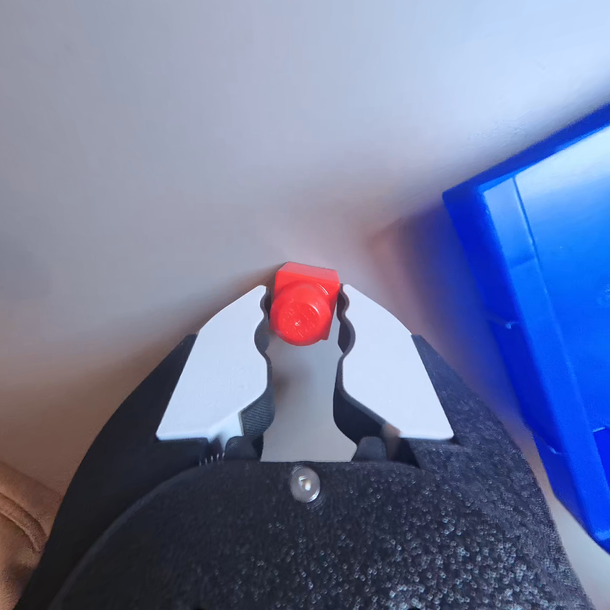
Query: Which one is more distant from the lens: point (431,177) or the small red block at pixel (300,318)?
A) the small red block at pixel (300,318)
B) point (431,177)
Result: B
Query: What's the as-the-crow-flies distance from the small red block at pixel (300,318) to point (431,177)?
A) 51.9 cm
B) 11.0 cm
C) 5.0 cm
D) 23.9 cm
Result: B
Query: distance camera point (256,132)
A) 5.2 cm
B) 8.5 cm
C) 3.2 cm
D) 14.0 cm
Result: D
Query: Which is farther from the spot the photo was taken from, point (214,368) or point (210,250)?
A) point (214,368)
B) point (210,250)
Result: B
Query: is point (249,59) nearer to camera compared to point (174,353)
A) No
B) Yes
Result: A
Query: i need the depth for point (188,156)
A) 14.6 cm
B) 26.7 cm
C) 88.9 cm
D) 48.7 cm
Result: A
